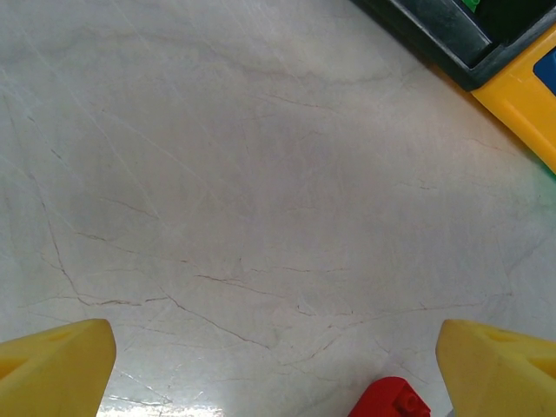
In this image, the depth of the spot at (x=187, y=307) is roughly 6.2 inches.
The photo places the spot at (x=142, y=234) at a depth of 5.9 inches.
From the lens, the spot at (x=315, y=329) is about 7.4 inches away.
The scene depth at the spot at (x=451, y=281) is 9.3 inches.
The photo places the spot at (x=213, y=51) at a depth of 6.5 inches.
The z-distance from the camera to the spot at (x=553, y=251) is 11.6 inches.
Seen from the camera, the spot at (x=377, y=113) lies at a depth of 8.2 inches.
